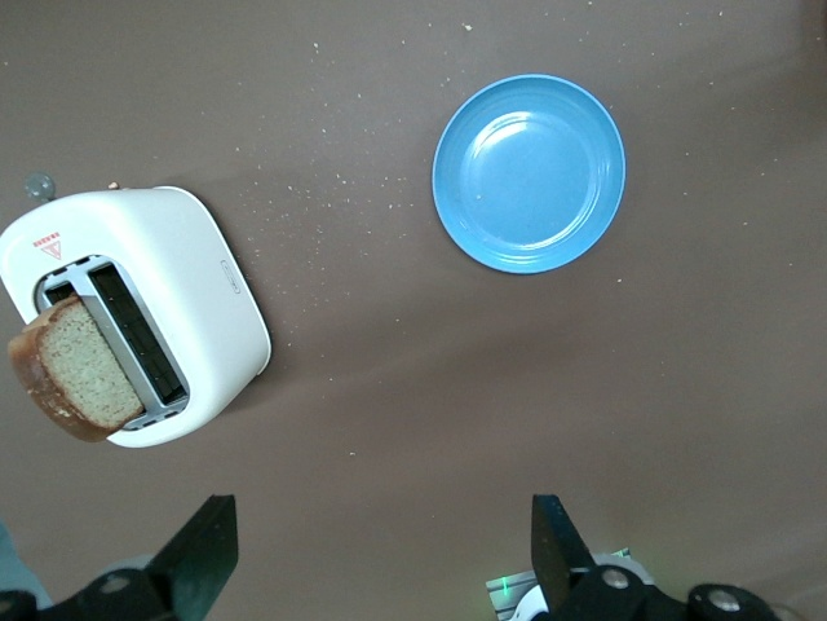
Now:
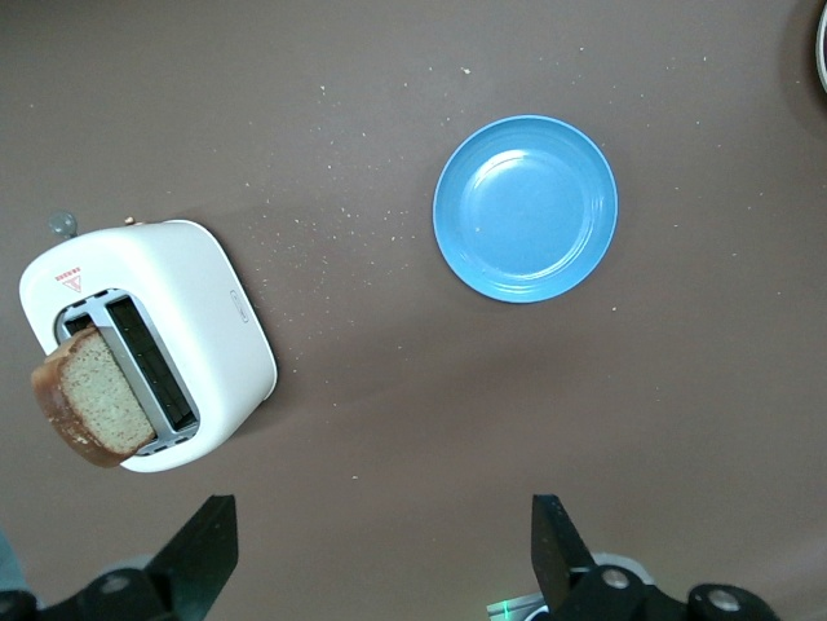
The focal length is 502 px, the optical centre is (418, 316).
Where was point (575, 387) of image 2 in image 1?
[578, 361]
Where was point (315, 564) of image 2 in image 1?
[312, 541]
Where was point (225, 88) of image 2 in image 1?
[212, 45]
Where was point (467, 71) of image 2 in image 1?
[468, 28]
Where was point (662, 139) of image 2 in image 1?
[673, 101]
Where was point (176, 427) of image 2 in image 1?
[165, 401]
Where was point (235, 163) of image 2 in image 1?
[224, 126]
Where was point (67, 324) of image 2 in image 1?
[48, 292]
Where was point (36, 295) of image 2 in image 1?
[14, 261]
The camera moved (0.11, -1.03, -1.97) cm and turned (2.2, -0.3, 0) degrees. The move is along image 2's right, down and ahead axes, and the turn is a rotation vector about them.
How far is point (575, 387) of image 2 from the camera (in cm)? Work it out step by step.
Match in image 1: (578, 361)
Lens distortion: small
With the camera's turn undone = (578, 361) rotated by (-2.2, 0.3, 0) degrees = (582, 381)
Parallax in x = 582 - 575 = 7 px, too small to triangulate
Estimated depth ≈ 60.5 cm
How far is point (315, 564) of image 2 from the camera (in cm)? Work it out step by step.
Match in image 1: (312, 541)
Lens distortion: small
With the camera's turn undone = (312, 541) rotated by (-2.2, 0.3, 0) degrees = (313, 564)
Parallax in x = 313 - 315 = -2 px, too small to triangulate
Estimated depth ≈ 66.7 cm
